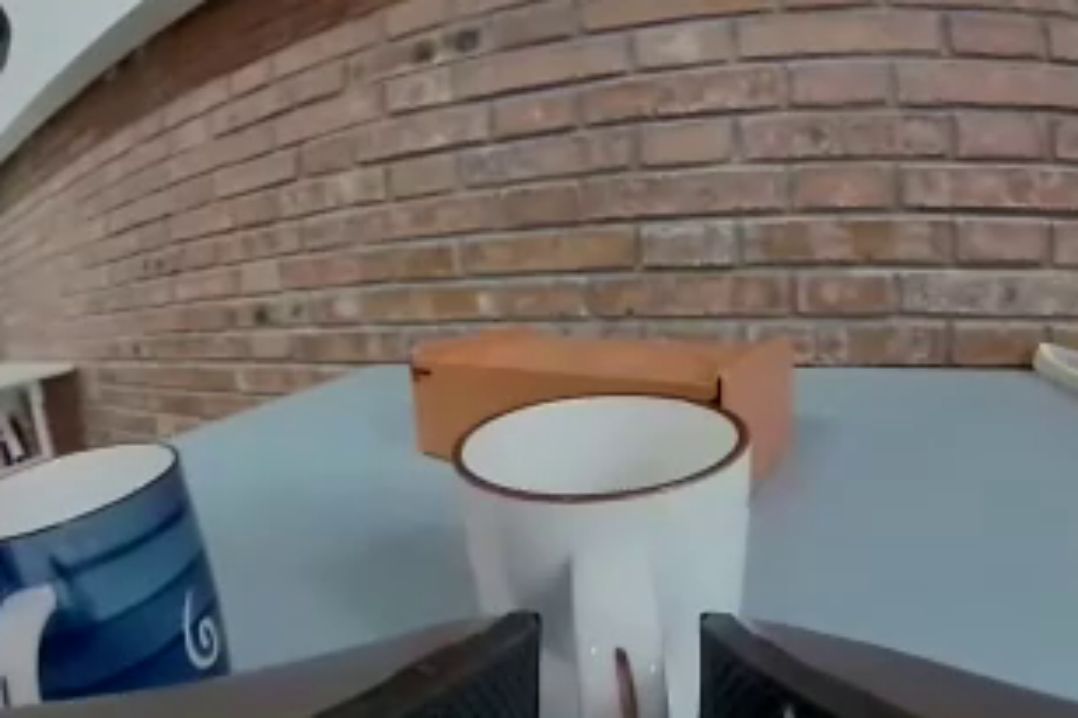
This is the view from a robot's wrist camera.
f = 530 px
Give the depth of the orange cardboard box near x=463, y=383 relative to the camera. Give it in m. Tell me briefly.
Looking through the camera, the orange cardboard box near x=463, y=383 is about 0.340 metres away.
